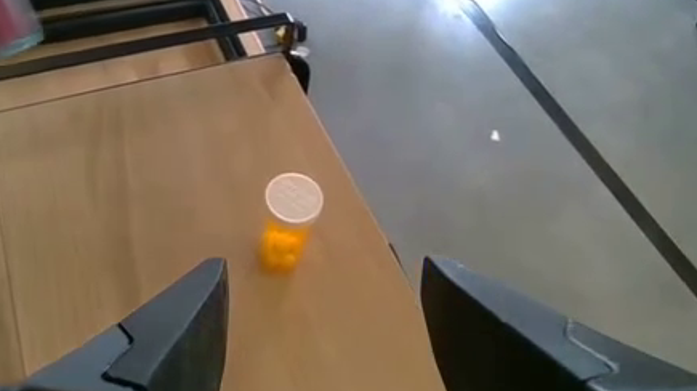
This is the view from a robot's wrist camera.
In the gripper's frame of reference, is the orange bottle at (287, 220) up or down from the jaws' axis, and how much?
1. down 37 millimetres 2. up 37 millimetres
1. down 37 millimetres
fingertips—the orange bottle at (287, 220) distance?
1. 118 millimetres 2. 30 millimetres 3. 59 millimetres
1. 118 millimetres
